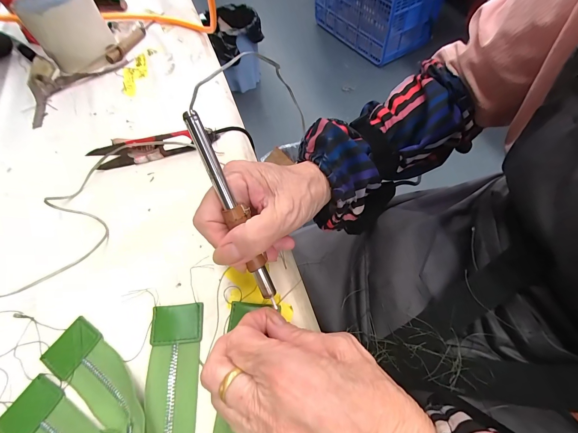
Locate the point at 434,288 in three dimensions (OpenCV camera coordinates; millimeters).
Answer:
(148, 74, 298)

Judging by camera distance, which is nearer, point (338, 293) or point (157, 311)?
point (157, 311)

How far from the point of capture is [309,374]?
0.440ft

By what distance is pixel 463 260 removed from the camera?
1.021 ft

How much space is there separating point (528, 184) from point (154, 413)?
1.013 ft

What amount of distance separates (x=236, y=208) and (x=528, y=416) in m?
0.281

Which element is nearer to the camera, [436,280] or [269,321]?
[269,321]

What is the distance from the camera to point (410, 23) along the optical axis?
4.087 feet

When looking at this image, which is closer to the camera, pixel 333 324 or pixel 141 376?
pixel 141 376

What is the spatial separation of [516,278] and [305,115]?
1066mm

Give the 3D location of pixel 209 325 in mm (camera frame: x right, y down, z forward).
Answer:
(-56, 77, 206)

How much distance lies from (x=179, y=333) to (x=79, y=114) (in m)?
0.284

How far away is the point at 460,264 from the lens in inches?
12.14

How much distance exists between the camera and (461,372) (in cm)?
26.1

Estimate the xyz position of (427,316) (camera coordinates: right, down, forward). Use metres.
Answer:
(0.134, 0.097, 0.285)

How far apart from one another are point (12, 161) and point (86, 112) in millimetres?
87

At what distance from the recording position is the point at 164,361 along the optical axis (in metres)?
0.193

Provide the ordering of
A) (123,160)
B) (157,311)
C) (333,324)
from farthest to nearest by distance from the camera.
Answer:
(333,324), (123,160), (157,311)

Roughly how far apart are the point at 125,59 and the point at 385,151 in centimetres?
33.8

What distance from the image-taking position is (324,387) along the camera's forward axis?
134mm

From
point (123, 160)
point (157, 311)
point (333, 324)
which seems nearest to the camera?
point (157, 311)

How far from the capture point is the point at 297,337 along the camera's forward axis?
6.83 inches

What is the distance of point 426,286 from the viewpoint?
0.299 metres
